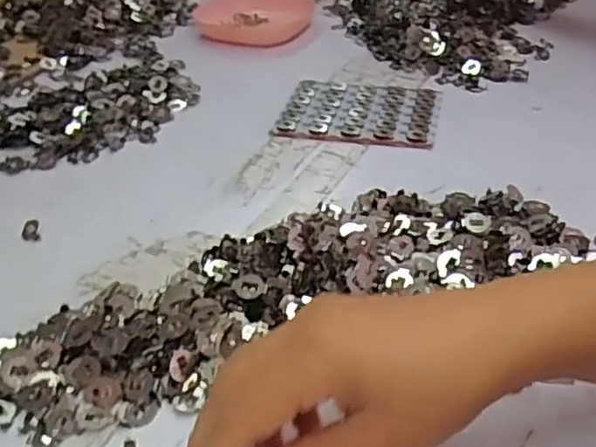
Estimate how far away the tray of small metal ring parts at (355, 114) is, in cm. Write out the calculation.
Endpoints: (283, 108), (437, 119)
Actual size ≈ 14.9 cm
Apparent size = √((437 - 283)² + (119 - 108)²) = 154 px
Focal length ≈ 660 px
Depth = focal length · actual size / apparent size = 660 · 14.9 / 154 = 63.9 cm
